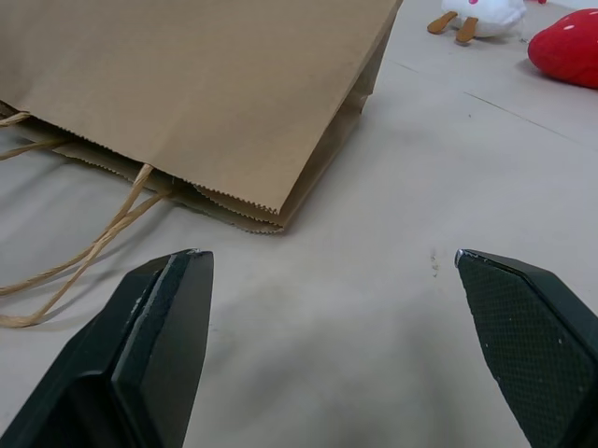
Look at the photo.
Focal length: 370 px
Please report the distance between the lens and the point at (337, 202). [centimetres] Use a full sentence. The point at (337, 202) lies at roughly 17.7 cm from the camera.
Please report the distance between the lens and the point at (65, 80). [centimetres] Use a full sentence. The point at (65, 80) lies at roughly 16.0 cm from the camera.
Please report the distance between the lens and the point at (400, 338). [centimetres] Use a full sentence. The point at (400, 338) lies at roughly 13.1 cm from the camera.
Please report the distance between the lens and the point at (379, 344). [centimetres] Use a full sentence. The point at (379, 344) lies at roughly 12.9 cm from the camera.
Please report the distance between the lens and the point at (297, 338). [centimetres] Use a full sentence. The point at (297, 338) lies at roughly 13.0 cm from the camera.
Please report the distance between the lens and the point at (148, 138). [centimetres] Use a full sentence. The point at (148, 138) lies at roughly 14.7 cm from the camera.
